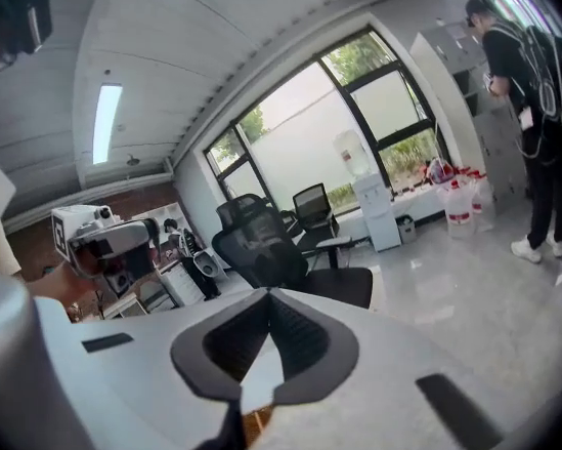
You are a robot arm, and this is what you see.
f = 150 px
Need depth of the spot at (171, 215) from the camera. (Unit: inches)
108.7 in from the camera.
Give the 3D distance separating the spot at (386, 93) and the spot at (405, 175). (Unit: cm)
They're about 112.0 cm apart.
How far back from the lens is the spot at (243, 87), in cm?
Around 174.3 cm.
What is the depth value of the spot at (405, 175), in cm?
The spot at (405, 175) sits about 172.2 cm away.
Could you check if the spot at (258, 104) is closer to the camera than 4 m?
yes
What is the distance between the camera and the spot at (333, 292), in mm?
The depth is 830 mm.
